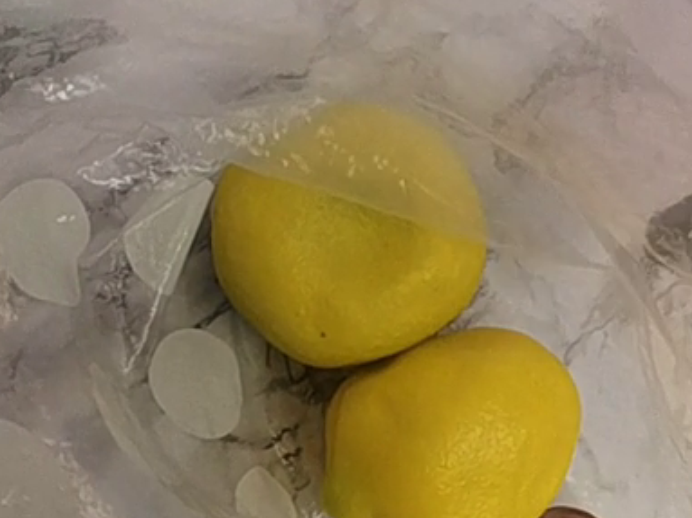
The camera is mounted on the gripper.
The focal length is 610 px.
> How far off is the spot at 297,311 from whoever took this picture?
Looks like 0.150 m.
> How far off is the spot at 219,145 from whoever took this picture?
Looks like 0.198 m.
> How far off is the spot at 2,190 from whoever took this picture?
Looks like 0.157 m.
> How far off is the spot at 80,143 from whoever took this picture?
Looks like 0.173 m.
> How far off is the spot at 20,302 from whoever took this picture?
Looks like 0.151 m.
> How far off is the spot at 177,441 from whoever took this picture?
Looks like 0.161 m.
